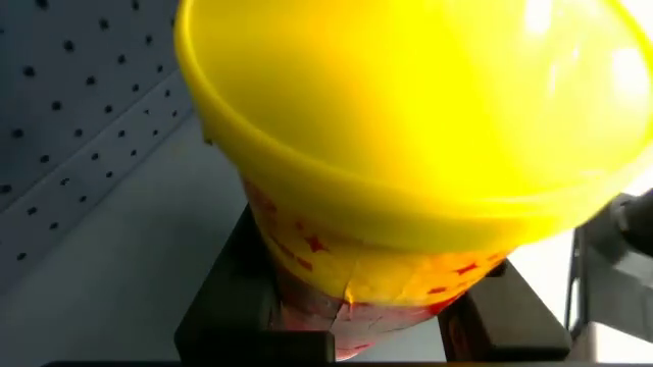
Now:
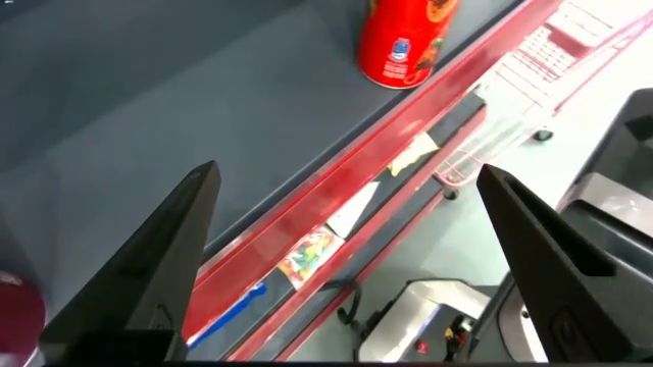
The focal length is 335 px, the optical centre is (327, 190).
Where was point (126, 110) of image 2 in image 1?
out of view
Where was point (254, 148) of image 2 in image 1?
out of view
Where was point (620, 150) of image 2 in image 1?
[602, 281]
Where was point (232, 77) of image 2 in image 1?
out of view
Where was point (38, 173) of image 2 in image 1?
out of view
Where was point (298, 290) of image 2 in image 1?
out of view
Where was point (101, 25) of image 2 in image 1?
out of view
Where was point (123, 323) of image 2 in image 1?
on the gripper
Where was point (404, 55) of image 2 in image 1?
out of view
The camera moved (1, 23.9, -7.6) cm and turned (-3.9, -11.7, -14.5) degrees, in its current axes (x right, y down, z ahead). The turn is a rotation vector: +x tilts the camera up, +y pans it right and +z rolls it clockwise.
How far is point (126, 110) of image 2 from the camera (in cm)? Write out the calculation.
Match in image 1: out of view, so can't triangulate
Estimated depth ≈ 25.6 cm
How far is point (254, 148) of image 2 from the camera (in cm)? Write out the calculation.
Match in image 1: out of view, so can't triangulate
Estimated depth ≈ 24.5 cm
